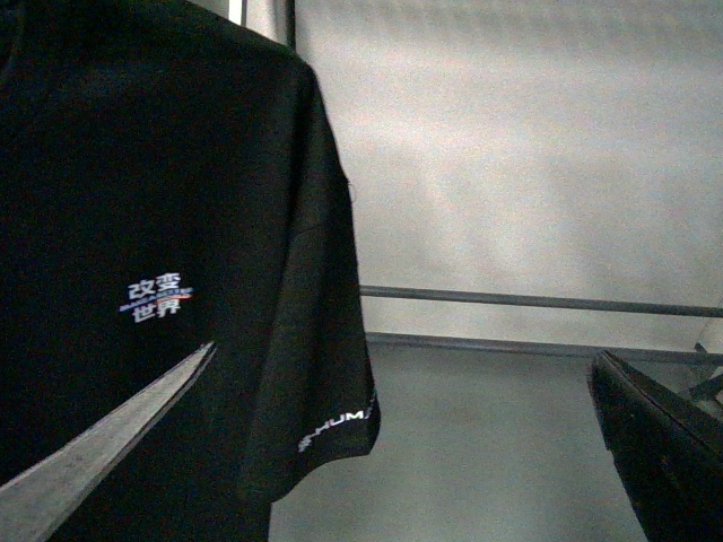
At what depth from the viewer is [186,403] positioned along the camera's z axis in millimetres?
82

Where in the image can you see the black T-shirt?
[137,203]

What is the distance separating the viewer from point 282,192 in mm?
295

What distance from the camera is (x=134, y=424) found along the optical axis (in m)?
0.07

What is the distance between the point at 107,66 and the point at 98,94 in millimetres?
16

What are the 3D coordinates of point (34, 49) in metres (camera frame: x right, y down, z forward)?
(-0.151, -0.105, 0.207)

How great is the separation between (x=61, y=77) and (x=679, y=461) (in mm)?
272

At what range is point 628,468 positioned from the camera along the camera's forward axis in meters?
0.09

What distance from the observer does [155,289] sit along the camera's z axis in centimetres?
32.7

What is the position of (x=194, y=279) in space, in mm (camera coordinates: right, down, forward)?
(-121, 1, 328)

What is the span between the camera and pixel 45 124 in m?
0.21

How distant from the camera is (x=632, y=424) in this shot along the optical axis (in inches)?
3.35

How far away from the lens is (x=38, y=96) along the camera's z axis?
0.694ft

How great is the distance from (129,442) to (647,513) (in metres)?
0.09

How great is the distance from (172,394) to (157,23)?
0.23 meters

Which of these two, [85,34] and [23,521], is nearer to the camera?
[23,521]

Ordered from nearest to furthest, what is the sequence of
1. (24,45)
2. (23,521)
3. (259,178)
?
(23,521) → (24,45) → (259,178)

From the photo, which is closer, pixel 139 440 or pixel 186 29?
pixel 139 440
